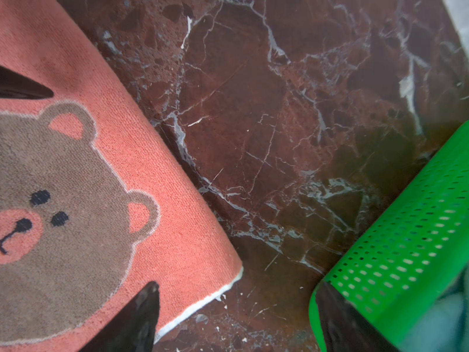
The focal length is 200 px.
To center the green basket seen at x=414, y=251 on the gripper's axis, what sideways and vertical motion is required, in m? The gripper should go 0.135 meters to the right and 0.025 meters down.
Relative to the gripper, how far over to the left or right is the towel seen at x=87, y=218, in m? It comes to 0.117 meters to the left.
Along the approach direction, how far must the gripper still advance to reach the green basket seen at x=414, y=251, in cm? Around 4.6 centimeters forward.
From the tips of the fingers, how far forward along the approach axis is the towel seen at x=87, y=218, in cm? 6.8 centimeters.
